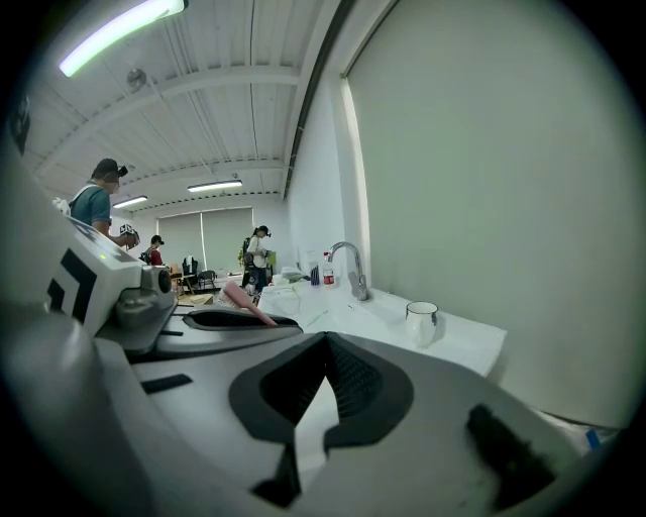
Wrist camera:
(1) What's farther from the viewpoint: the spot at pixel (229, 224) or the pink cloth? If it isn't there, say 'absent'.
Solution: absent
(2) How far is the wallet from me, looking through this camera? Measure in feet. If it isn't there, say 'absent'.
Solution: absent
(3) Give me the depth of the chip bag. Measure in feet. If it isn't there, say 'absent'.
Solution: absent
